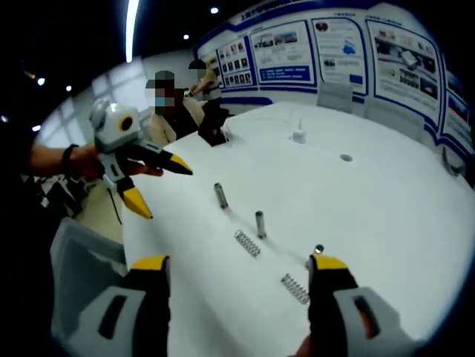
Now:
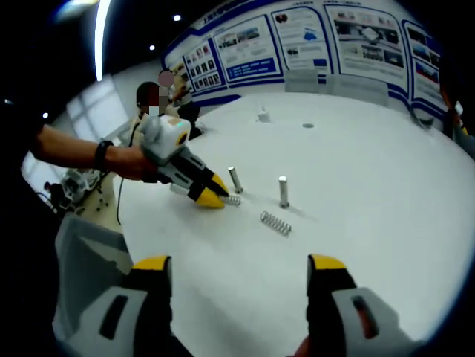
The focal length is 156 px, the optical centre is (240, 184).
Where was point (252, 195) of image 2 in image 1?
[274, 244]
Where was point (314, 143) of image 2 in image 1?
[350, 184]
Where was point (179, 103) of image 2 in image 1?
[207, 97]
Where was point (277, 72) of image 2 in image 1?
[311, 82]
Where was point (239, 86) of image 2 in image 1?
[270, 90]
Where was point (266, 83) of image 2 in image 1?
[298, 91]
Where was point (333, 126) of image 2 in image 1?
[371, 163]
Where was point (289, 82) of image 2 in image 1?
[322, 94]
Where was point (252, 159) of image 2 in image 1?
[280, 191]
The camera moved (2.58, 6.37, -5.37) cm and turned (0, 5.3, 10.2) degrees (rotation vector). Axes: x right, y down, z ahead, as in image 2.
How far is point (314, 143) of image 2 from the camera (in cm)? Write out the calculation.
Match in image 1: (350, 184)
Lens distortion: too large to triangulate
Depth ≈ 36.6 cm
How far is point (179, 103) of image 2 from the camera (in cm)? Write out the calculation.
Match in image 1: (207, 97)
Lens distortion: too large to triangulate
Depth ≈ 209.0 cm
